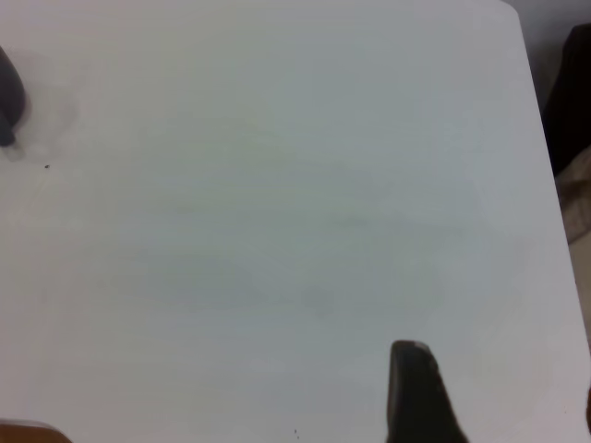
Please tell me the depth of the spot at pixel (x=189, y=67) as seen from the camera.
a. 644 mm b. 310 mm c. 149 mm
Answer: a
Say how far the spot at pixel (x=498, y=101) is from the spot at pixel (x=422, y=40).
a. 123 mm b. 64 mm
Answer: a
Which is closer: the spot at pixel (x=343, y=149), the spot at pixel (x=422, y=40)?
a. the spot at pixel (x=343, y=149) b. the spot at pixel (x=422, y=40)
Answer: a
